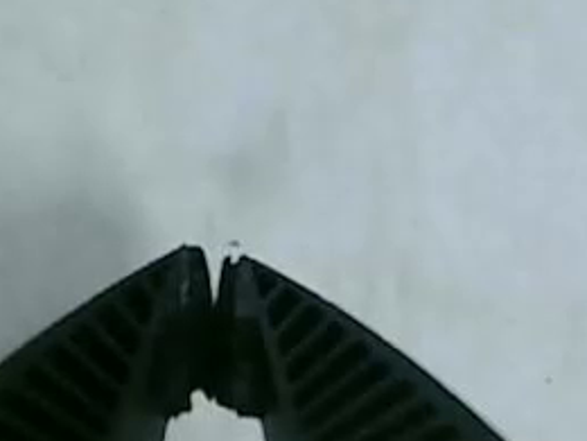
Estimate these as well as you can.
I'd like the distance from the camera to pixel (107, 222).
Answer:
approximately 13.7 cm
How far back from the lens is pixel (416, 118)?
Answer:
approximately 15.0 cm
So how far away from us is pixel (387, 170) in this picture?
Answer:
approximately 14.9 cm
